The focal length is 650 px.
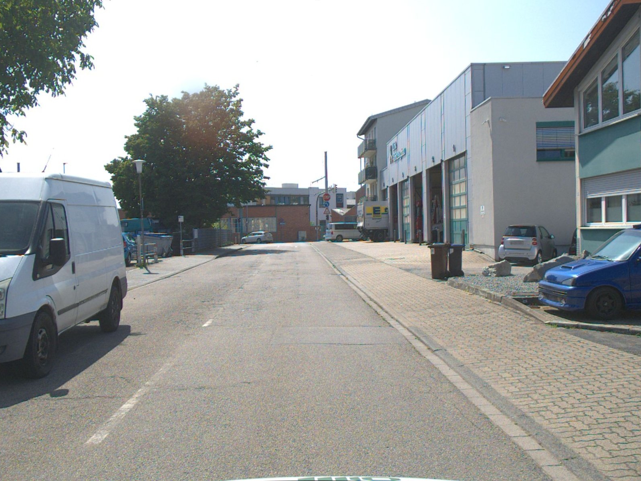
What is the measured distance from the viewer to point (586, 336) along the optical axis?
856 centimetres

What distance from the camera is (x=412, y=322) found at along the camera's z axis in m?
10.5

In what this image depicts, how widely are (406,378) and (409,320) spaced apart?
4.04m

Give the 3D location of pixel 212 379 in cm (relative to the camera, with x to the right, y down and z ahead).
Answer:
(-112, 138, 673)

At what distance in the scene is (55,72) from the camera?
15449 mm

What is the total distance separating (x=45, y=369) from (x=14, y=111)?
10566mm

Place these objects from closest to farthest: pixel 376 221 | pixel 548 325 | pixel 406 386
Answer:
pixel 406 386 → pixel 548 325 → pixel 376 221

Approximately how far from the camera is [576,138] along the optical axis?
19912mm

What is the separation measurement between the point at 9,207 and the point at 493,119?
2384cm

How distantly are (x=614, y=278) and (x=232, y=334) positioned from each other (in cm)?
587

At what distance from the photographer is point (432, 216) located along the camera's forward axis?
4910 cm

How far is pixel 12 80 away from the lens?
14364 millimetres

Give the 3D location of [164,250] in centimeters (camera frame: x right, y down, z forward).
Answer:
(-924, 57, 3829)

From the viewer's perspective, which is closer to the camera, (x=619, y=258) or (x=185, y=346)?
(x=185, y=346)

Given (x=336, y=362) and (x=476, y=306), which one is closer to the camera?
(x=336, y=362)

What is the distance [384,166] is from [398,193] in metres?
8.69

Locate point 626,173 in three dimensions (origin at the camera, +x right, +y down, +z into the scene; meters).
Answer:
(8.16, -1.71, 17.31)

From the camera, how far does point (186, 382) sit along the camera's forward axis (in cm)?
662

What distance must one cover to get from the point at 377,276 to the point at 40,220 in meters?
13.1

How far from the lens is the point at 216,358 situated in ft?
25.6

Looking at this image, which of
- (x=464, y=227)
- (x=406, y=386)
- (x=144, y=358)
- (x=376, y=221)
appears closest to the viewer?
(x=406, y=386)

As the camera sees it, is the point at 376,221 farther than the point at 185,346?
Yes

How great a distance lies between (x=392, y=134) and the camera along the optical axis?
6489 cm
